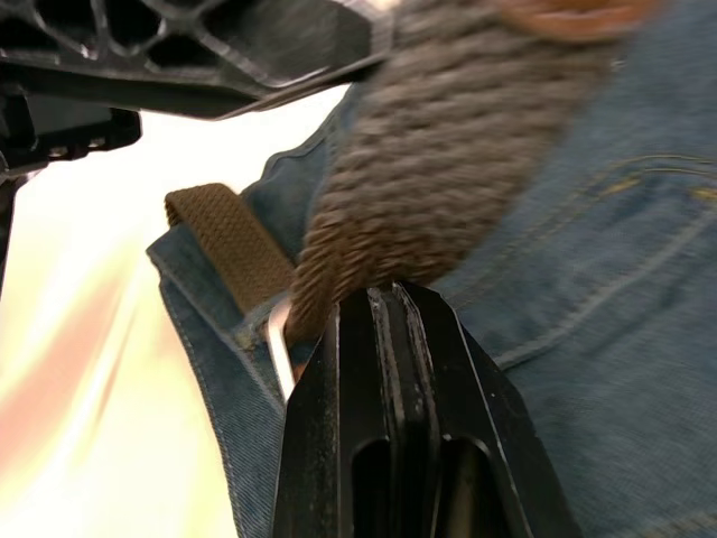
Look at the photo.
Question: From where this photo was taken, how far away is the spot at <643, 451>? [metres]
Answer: I'd estimate 0.126 m.

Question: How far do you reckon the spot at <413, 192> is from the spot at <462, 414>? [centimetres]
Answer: Around 3.2 cm, point to point.

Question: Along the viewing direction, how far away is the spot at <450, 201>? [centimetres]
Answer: Looks like 6.9 cm.

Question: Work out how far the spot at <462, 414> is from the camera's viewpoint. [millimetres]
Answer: I'd estimate 58 mm.

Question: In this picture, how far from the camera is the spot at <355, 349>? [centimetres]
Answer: That's 6.6 cm.

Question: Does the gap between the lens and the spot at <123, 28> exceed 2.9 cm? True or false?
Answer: true

